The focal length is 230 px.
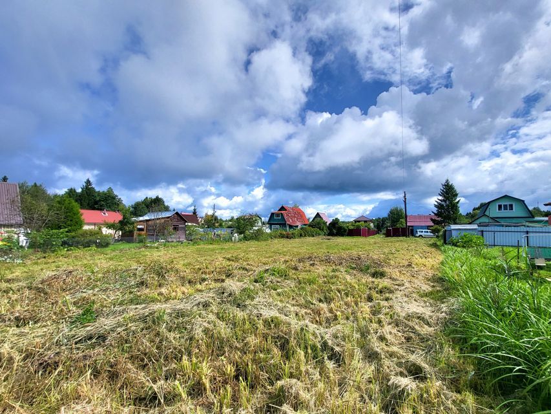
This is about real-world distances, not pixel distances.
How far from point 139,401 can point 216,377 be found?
71cm

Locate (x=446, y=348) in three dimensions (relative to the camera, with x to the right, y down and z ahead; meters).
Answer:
(2.08, 1.71, 2.69)

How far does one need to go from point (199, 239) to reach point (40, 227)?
40.4 ft

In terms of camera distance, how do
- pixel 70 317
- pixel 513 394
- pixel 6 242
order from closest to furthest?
pixel 513 394 < pixel 70 317 < pixel 6 242

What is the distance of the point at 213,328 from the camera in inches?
131

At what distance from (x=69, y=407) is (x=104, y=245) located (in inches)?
897

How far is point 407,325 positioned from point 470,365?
0.99 m

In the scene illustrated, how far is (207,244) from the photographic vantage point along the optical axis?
22666mm

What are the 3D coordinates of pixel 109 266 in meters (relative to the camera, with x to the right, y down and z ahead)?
(-5.57, 2.05, 8.28)

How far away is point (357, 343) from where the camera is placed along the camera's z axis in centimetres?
297

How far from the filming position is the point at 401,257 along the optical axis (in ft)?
32.4

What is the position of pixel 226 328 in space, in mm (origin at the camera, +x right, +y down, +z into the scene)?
(-674, 1719, 3342)

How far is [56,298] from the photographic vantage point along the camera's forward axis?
479 cm

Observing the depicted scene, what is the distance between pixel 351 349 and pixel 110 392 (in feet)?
8.43

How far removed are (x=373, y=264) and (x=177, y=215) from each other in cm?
2965

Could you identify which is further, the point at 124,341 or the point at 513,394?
the point at 124,341

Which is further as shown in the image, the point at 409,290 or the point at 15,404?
the point at 409,290

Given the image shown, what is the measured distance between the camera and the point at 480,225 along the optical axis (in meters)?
22.1

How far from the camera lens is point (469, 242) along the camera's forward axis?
507 inches

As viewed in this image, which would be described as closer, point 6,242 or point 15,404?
point 15,404

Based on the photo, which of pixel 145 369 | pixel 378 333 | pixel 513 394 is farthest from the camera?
pixel 378 333

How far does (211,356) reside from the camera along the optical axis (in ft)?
9.40

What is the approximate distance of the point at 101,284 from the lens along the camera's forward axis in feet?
18.8
